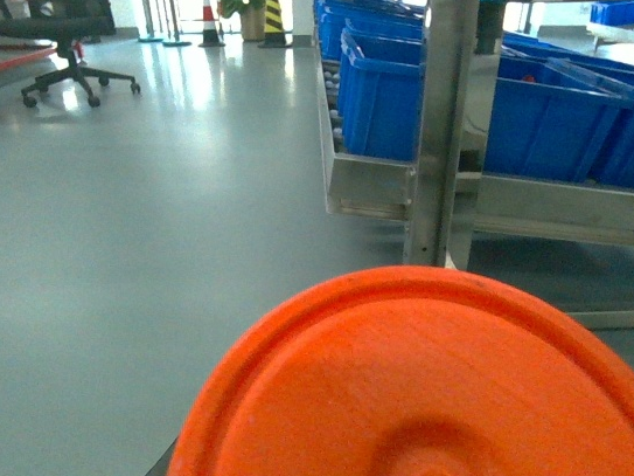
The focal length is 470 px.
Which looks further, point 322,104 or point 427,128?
point 322,104

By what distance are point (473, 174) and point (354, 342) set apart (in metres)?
0.64

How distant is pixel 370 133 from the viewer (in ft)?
2.67

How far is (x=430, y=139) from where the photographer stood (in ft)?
2.32

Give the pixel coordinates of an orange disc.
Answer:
(432, 404)

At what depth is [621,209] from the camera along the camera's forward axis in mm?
842

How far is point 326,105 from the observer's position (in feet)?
3.56

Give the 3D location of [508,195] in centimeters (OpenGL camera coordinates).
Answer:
(33.8, 7.5, -82.0)

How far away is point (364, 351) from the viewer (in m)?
0.09

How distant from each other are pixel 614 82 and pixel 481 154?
0.40 metres

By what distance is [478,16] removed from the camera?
1.911ft

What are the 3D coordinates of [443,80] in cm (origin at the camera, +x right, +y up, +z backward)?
(17.8, 22.4, -66.2)

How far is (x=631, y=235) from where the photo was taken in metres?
0.87

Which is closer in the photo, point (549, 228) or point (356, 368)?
point (356, 368)

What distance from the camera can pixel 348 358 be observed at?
3.33 inches

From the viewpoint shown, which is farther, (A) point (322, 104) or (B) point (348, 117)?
(A) point (322, 104)

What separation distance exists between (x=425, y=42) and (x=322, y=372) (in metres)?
0.66

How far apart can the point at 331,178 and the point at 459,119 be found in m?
0.24
